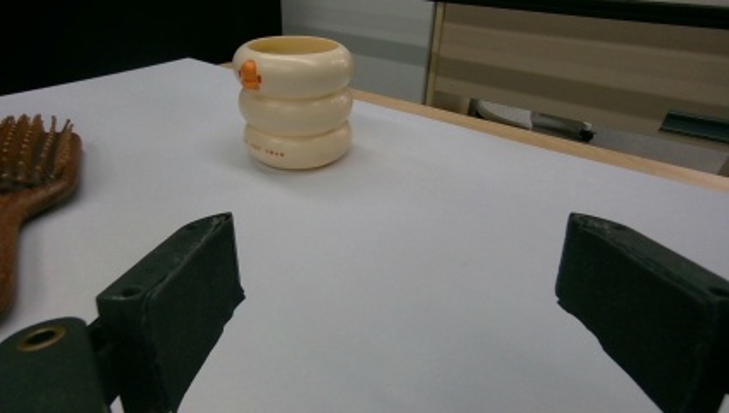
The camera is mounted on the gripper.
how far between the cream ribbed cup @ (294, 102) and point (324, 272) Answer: 147 millimetres
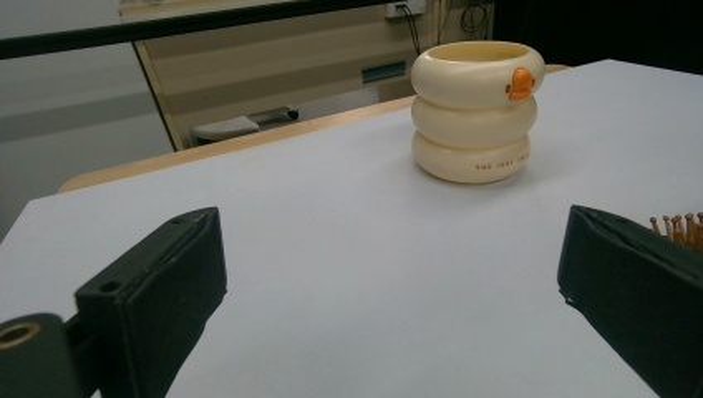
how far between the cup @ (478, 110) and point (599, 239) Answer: 206 millimetres
